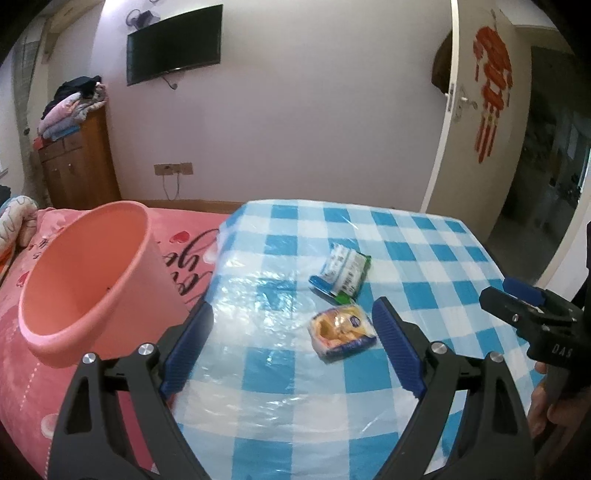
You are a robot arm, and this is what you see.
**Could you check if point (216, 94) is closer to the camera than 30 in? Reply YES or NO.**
NO

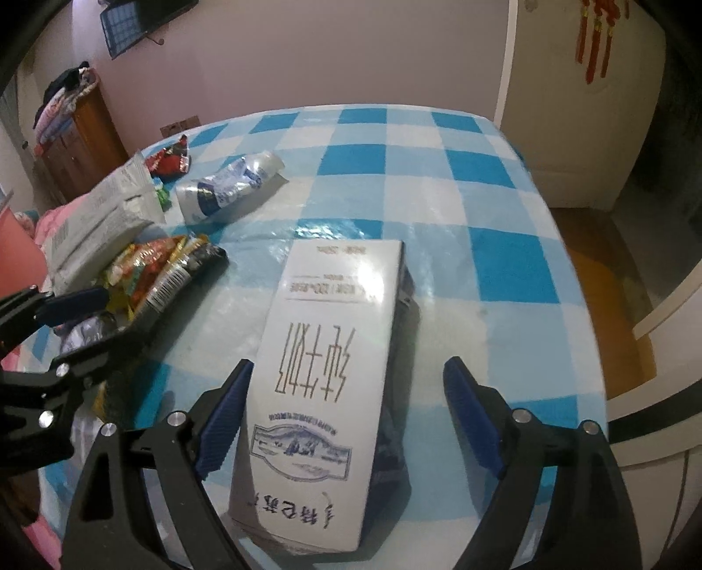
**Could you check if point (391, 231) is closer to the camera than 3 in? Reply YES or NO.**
NO

